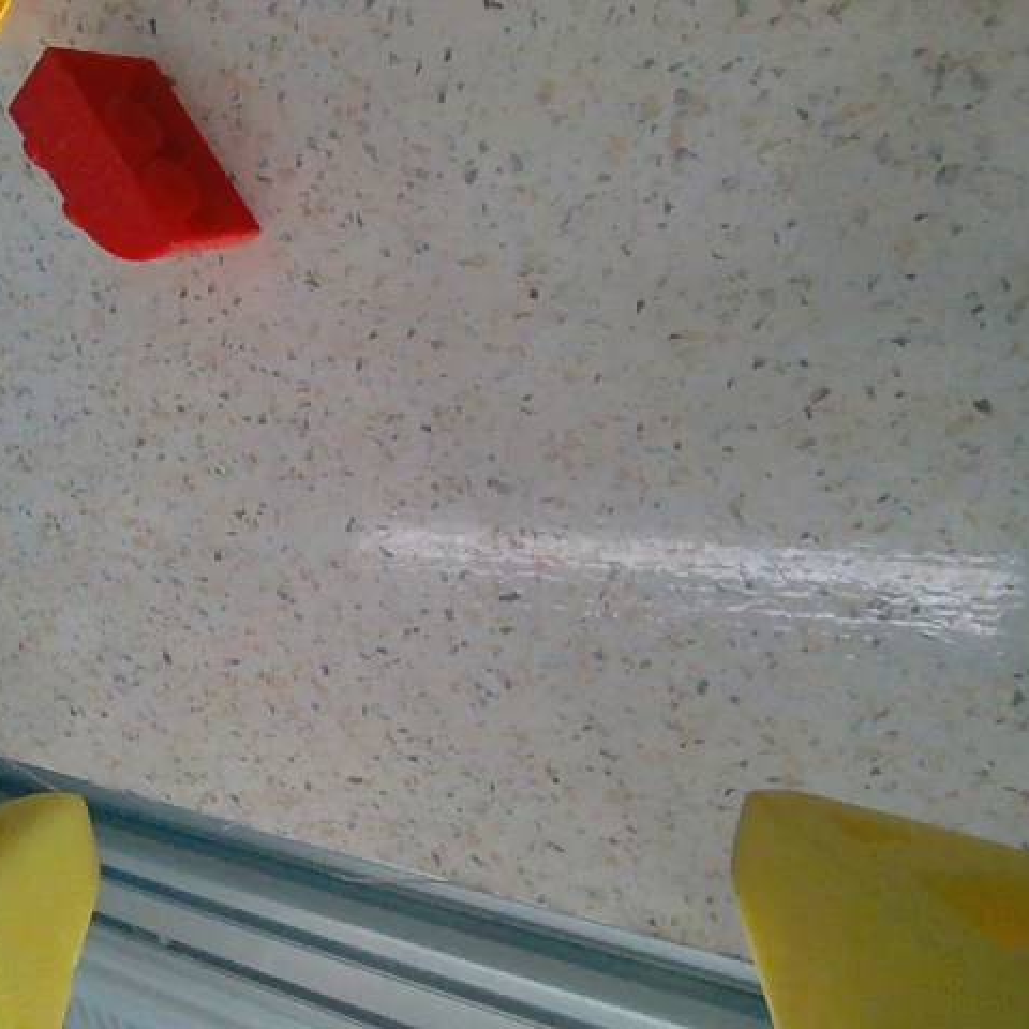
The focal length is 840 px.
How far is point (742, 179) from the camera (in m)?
0.150
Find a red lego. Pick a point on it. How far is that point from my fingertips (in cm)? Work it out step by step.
Where the fingertips would meet: pixel (412, 834), depth: about 9.3 cm
Red lego: pixel (103, 123), depth: about 17.3 cm
Forward = object depth - fingertip depth = 17.3 - 9.3 = 8.0 cm
Right of the fingertips: about -6.3 cm
Down from the fingertips: about -11.8 cm
Distance = sqrt(forward^2 + right^2 + down^2) = sqrt(8.0^2 + (-6.3)^2 + (-11.8)^2) = 15.6 cm
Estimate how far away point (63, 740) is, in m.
0.318
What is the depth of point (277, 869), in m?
0.297
